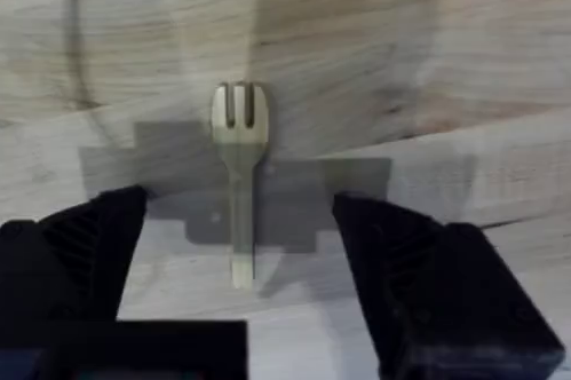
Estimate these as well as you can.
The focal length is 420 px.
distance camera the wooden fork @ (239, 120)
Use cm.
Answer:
18.7 cm.
